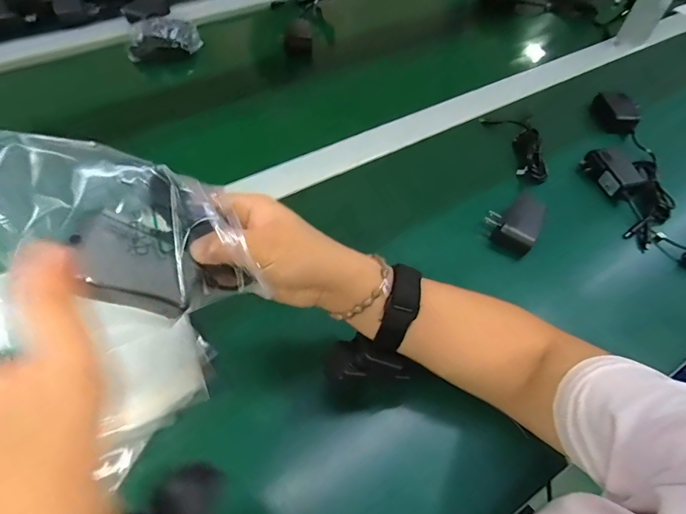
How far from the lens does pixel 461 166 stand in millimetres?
575

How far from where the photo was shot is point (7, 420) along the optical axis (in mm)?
147

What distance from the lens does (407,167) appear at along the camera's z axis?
0.613m

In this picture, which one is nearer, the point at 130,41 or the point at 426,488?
the point at 426,488

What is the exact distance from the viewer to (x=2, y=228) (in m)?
0.212

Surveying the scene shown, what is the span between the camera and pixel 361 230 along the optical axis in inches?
27.91

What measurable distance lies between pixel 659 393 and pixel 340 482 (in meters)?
0.247

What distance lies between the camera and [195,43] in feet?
2.288

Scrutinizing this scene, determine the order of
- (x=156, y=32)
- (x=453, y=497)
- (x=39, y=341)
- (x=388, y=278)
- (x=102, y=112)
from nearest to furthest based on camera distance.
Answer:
1. (x=39, y=341)
2. (x=388, y=278)
3. (x=453, y=497)
4. (x=156, y=32)
5. (x=102, y=112)

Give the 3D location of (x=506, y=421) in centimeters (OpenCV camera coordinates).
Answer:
(13.9, 14.0, 35.1)

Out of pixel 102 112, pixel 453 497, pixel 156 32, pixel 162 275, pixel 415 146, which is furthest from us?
pixel 102 112

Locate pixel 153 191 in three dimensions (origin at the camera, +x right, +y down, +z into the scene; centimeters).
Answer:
(-11.1, -3.9, 24.8)

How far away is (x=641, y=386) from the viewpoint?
0.256m

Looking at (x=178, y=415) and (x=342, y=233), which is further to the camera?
(x=342, y=233)

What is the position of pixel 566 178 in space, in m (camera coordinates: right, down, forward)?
(0.313, -0.109, 0.574)

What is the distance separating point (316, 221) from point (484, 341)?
1.510 feet

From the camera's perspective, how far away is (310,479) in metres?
0.356

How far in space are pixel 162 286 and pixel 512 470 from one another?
0.992 feet

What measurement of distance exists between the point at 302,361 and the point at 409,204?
0.336 m

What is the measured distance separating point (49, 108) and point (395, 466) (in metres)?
0.772

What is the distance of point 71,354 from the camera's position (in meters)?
0.167

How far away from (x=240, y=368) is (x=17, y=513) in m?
0.246

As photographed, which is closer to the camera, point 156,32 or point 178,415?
point 178,415
